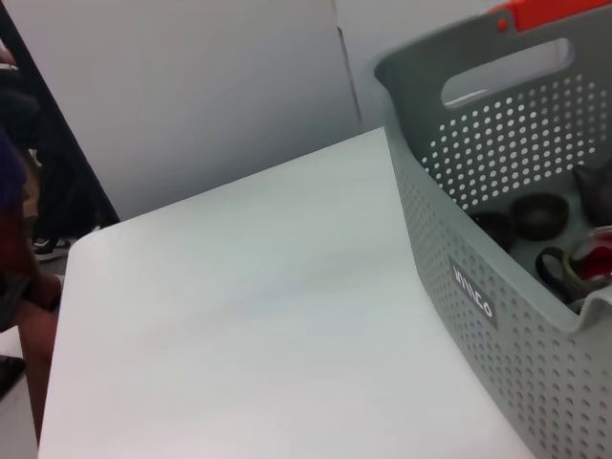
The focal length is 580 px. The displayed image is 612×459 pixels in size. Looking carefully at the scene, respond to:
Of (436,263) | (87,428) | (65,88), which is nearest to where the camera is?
(436,263)

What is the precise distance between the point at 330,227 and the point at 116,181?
1.241ft

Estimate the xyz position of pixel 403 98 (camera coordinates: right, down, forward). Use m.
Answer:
(0.070, -0.103, 0.445)

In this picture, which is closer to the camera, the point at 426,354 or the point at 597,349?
the point at 597,349

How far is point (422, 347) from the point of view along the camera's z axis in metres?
0.44

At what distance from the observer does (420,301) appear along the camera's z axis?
0.48m

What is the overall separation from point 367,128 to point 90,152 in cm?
39.0

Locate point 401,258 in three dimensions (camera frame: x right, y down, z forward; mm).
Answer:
(82, 24, 532)

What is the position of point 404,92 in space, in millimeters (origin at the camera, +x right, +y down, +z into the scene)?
(71, -107, 443)

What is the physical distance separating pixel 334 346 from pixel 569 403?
0.728 ft

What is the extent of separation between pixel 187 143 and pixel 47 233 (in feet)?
5.70

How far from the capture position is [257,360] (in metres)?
0.48

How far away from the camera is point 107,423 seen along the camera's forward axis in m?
0.47

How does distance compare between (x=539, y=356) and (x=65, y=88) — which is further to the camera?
(x=65, y=88)

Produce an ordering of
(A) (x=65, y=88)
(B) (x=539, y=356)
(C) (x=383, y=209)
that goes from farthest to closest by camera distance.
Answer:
1. (A) (x=65, y=88)
2. (C) (x=383, y=209)
3. (B) (x=539, y=356)

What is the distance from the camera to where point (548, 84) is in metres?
0.48

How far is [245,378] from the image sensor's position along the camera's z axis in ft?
1.53

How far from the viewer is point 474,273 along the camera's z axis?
31.6cm

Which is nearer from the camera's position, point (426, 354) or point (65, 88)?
point (426, 354)

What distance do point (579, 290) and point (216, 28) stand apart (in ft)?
1.78

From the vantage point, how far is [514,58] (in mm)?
777

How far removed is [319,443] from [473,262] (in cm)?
17.7

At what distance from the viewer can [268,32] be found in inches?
29.56
